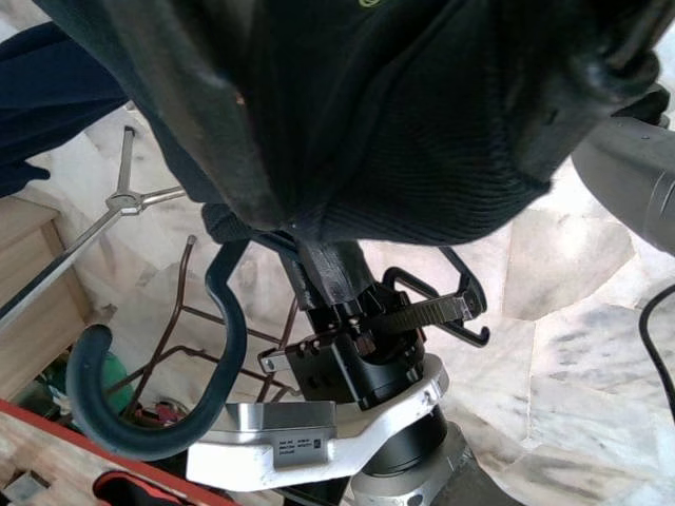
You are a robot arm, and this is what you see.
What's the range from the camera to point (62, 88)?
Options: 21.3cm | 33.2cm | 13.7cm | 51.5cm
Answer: 51.5cm
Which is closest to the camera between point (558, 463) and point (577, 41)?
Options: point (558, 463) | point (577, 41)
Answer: point (577, 41)
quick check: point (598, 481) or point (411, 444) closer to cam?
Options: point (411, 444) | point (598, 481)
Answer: point (411, 444)
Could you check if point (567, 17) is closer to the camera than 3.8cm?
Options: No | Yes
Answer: No
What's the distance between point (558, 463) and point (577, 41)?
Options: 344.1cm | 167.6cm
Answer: 167.6cm
